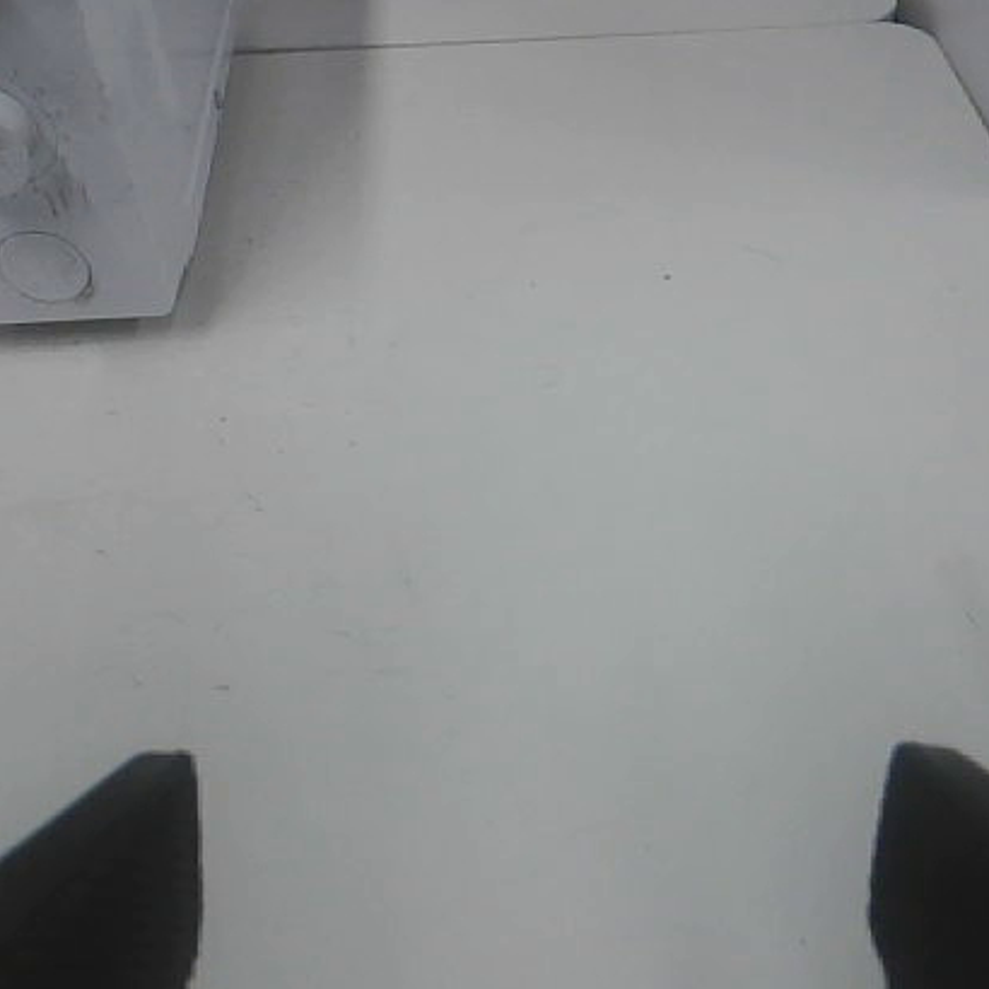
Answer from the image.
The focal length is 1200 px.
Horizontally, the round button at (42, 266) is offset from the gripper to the left.
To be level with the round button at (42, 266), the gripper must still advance 15.7 inches.
